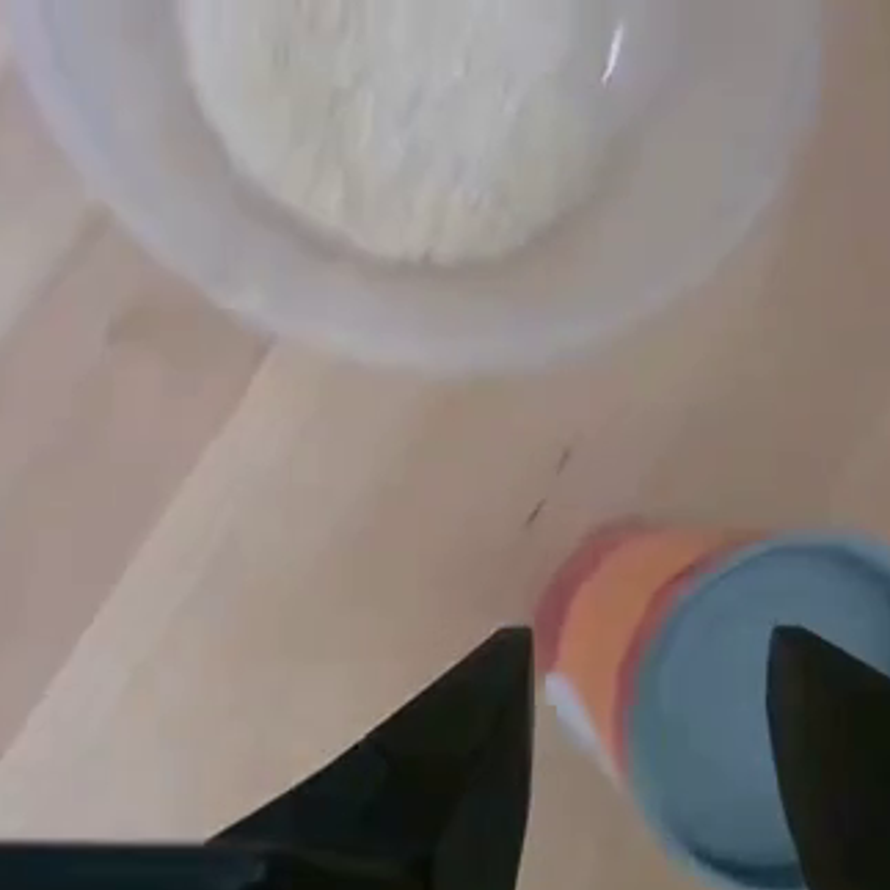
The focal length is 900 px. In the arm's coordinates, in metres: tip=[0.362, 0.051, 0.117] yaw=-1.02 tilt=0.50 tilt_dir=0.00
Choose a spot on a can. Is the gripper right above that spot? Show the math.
Can: at (670, 596)
Spot straight below the gripper: (477, 613)
Error right in the picture ≈ 0.020 m
Error up in the picture ≈ 0.006 m
Picture right, in the arm's axes = (cos(yaw), sin(yaw)) = (cos(-1.02), sin(-1.02)) = (0.523, -0.852)
Picture up, in the arm's axes = (-sin(yaw), cos(yaw)) = (0.852, 0.523)
Move = error right × picture right + error up × picture up = 0.020 × (0.523, -0.852) + 0.006 × (0.852, 0.523) = (0.016, -0.014) m
New position = tip + move = (0.362, 0.051) + (0.016, -0.014) = (0.378, 0.037) m
Length of the move = √(0.016² + (-0.014)²) = 0.021 m
Lined up (within 0.02 m)? 0.021 ≥ 0.02, so no
